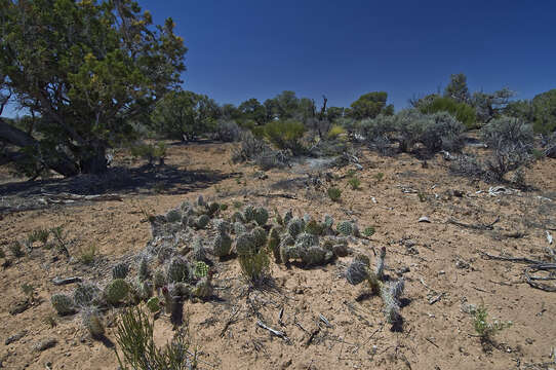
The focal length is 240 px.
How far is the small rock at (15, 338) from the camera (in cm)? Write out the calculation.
Opposite edges: (4, 342), (27, 332)
True span ≈ 18.9 cm
Span in the image = sqrt((27 - 4)^2 + (342 - 332)^2) = 25 px
Depth = focal length * true span / span in the image = 240 * 18.9 / 25 = 181.4 cm
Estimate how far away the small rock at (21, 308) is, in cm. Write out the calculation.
Opposite edges: (9, 311), (31, 303)
True span ≈ 21.4 cm
Span in the image = sqrt((31 - 9)^2 + (311 - 303)^2) = 23 px
Depth = focal length * true span / span in the image = 240 * 21.4 / 23 = 223.3 cm
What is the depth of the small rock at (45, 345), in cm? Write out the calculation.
Opposite edges: (33, 349), (56, 340)
True span ≈ 18.5 cm
Span in the image = sqrt((56 - 33)^2 + (349 - 340)^2) = 25 px
Depth = focal length * true span / span in the image = 240 * 18.5 / 25 = 177.6 cm
